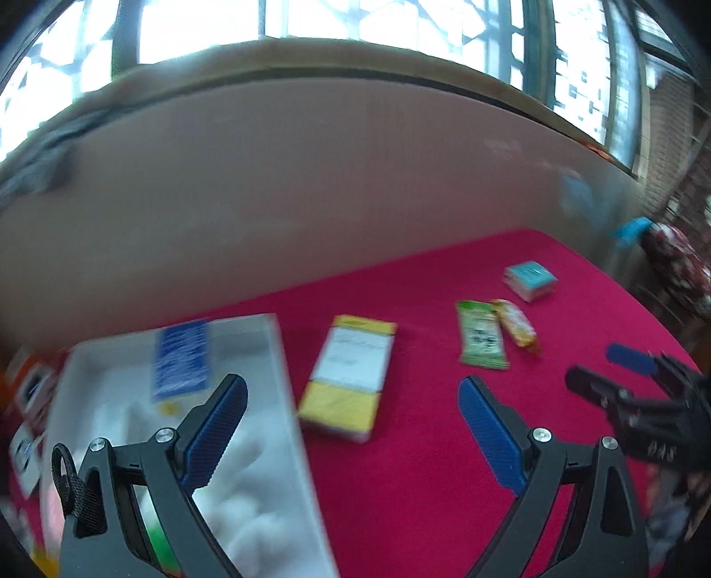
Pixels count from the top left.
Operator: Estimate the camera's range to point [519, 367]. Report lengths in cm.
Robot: 24.4 cm
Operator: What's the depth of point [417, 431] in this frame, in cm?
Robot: 20.1 cm
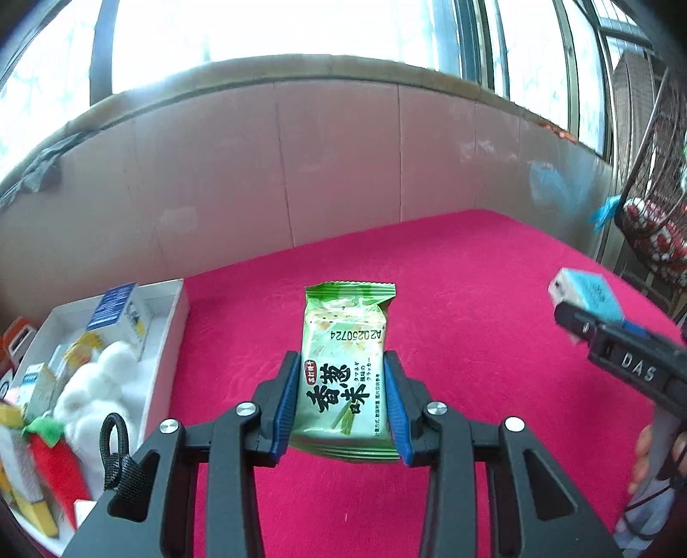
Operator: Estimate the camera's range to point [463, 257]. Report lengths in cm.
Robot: 34.2 cm
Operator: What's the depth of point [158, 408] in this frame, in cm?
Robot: 14.4 cm
